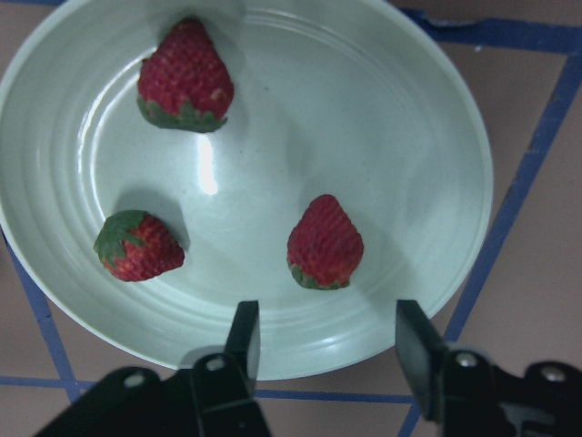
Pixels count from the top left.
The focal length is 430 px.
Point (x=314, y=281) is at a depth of 7 in.
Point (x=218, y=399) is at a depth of 3 in.
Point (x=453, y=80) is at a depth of 6 in.
